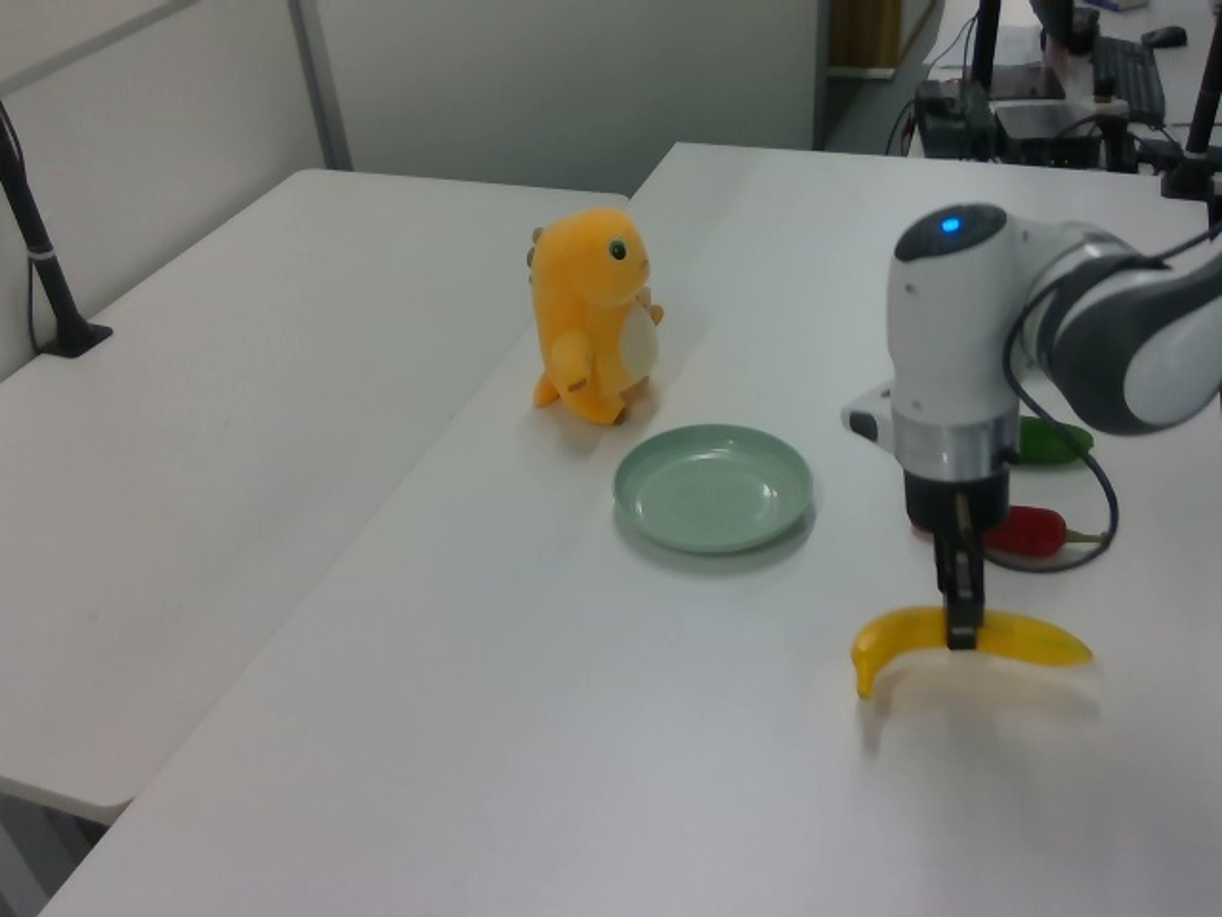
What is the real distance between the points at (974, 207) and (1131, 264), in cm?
10.3
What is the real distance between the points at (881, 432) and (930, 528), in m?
0.08
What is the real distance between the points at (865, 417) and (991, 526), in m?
0.12
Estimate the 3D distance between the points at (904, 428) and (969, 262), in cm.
13.6
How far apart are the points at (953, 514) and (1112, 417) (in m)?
0.16
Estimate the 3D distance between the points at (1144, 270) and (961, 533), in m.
0.23
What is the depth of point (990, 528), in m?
0.85
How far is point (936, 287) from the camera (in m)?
0.74
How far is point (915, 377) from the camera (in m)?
0.79
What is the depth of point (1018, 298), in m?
0.76
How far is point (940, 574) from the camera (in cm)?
88.8
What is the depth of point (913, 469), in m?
0.83
